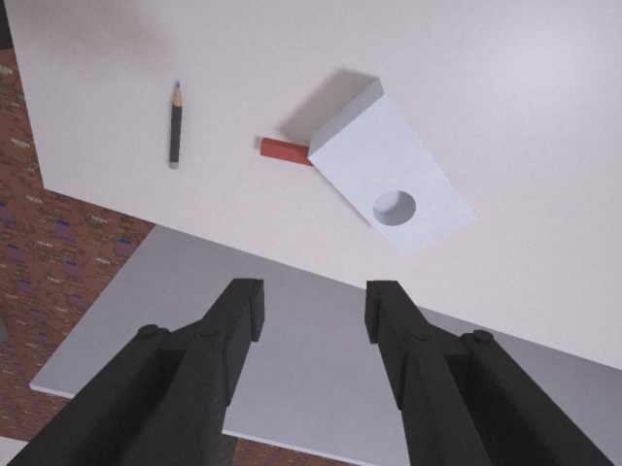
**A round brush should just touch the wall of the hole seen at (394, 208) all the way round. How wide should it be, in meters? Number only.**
0.043

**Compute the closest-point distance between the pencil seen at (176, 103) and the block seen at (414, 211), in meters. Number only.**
0.138

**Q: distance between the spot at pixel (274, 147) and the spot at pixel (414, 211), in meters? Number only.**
0.161

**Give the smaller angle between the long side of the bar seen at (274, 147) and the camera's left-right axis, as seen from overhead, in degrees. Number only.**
11

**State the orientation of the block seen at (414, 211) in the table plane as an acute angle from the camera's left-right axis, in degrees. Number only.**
47

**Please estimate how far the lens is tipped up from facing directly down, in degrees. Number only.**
38

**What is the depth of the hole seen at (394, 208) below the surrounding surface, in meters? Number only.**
0.023

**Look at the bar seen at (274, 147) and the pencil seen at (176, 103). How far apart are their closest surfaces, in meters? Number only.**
0.088

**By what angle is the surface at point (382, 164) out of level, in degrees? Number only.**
0

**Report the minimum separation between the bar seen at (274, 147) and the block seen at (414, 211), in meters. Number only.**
0.006

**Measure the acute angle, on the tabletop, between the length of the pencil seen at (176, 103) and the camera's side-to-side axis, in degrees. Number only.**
72

